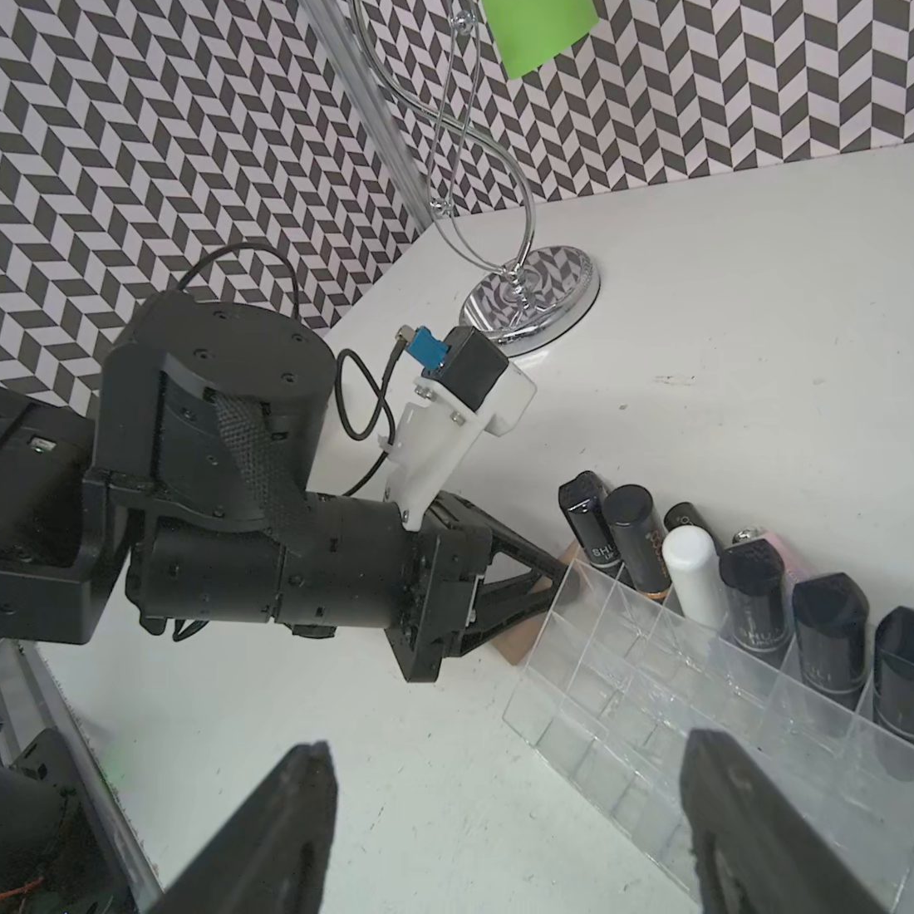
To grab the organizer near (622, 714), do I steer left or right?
Right

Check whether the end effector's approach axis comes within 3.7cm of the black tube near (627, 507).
No

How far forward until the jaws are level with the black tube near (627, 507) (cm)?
Approximately 13.1cm

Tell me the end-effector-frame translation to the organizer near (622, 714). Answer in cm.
6.8cm right, 14.0cm down, 12.1cm forward

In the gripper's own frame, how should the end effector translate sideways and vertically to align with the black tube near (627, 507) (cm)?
6.1cm right, 3.7cm down

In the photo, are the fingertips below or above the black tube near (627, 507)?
Below

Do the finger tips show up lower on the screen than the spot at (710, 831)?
No

